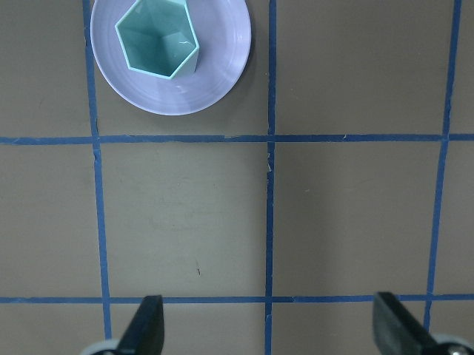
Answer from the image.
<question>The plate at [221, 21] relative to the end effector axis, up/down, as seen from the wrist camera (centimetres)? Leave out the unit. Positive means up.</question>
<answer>+22.9</answer>
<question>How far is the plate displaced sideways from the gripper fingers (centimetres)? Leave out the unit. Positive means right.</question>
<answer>-3.8</answer>
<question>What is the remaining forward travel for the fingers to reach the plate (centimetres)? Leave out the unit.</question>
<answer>31.7</answer>
